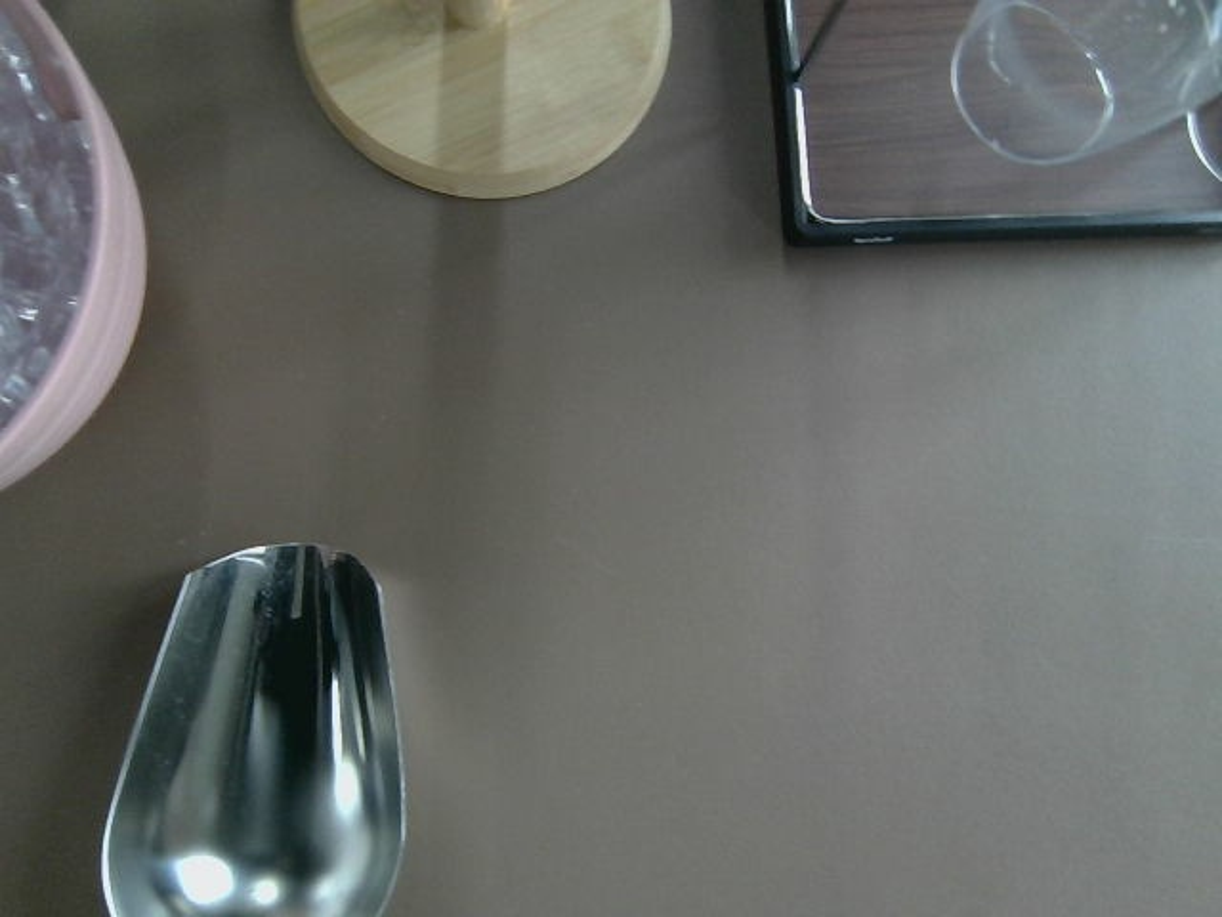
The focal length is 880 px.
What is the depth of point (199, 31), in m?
0.352
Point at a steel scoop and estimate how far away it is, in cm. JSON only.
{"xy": [256, 803], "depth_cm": 29.8}
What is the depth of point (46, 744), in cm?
32.3
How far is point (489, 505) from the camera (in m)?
0.341
